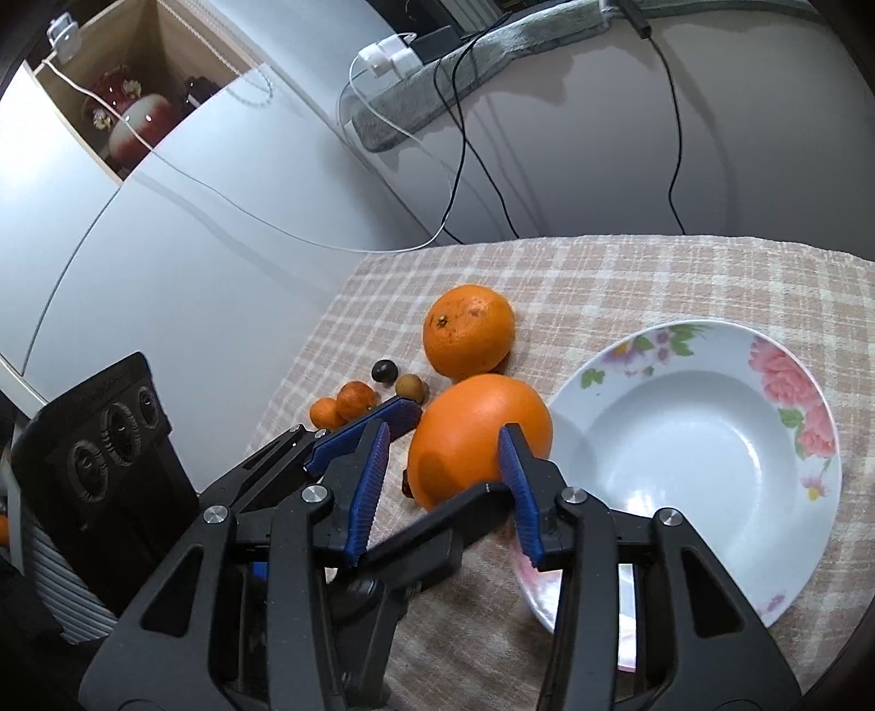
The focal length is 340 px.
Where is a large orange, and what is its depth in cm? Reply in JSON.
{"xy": [469, 324], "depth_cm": 22.7}
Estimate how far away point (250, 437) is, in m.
0.445
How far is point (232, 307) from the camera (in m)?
0.414
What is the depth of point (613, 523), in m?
0.063
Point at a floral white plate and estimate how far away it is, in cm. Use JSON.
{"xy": [703, 418], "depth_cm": 14.1}
